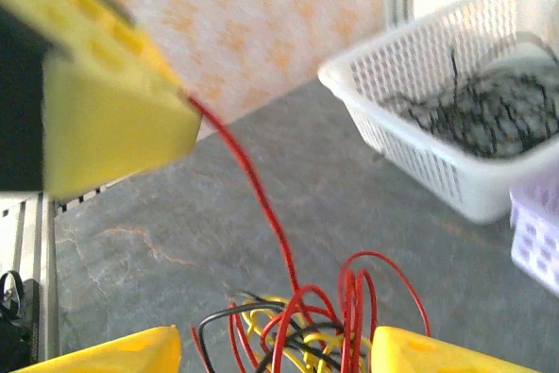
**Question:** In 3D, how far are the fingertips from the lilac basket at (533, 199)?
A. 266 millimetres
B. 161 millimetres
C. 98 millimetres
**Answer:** A.

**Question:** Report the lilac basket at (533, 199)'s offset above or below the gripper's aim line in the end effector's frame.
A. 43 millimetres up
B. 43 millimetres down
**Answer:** B.

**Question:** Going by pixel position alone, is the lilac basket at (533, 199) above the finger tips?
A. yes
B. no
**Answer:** A.

